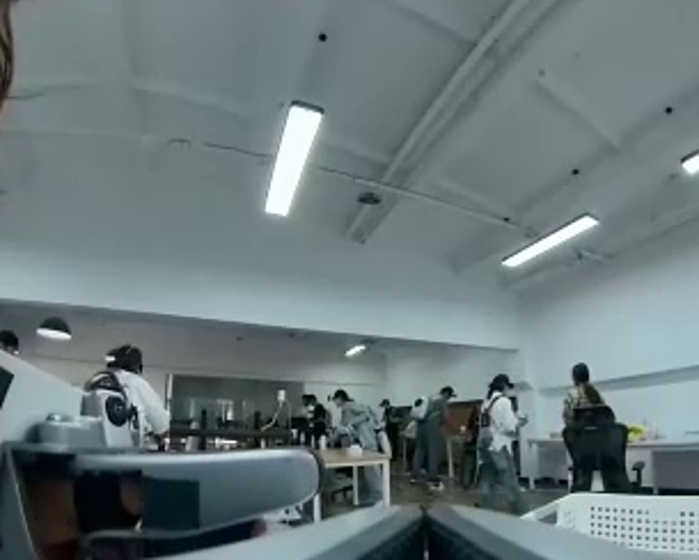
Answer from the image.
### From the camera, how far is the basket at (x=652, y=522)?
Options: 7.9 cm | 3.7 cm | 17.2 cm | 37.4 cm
37.4 cm

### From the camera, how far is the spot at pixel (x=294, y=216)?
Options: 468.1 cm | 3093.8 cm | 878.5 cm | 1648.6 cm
468.1 cm

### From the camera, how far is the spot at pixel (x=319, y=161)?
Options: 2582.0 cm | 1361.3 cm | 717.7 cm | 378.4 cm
378.4 cm

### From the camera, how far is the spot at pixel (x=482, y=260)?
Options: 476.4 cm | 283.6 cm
476.4 cm

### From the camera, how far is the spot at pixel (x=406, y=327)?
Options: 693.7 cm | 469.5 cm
469.5 cm

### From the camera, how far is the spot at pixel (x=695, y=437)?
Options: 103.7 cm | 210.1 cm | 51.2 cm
210.1 cm

